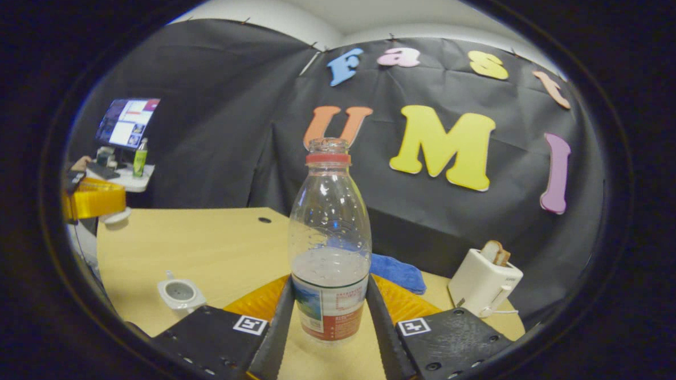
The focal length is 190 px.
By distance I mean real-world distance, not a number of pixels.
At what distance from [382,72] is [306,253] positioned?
979mm

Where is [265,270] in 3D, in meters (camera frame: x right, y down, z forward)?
(-0.166, 0.210, 0.355)

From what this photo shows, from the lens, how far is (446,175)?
1.653 ft

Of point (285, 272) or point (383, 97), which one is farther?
point (383, 97)

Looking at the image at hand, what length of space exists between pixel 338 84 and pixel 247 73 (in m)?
0.57

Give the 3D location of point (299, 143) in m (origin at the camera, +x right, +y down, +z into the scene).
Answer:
(-0.190, -0.262, 0.865)

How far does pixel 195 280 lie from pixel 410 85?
1.01m

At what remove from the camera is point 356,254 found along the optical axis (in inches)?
4.08

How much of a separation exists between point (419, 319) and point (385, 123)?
0.72m

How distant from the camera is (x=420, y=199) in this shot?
0.54m

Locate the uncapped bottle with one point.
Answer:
(330, 254)

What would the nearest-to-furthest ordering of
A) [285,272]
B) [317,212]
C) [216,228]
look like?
[317,212] < [285,272] < [216,228]

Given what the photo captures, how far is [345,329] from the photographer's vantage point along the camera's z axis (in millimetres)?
103

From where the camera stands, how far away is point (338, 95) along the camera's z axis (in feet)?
2.70

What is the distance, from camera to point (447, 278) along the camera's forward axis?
0.48 m

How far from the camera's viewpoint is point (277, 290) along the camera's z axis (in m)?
0.10

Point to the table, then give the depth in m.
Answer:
(214, 243), 0.386 m

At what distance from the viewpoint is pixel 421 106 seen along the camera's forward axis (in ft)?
1.91

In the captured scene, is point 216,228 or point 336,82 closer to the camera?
point 216,228
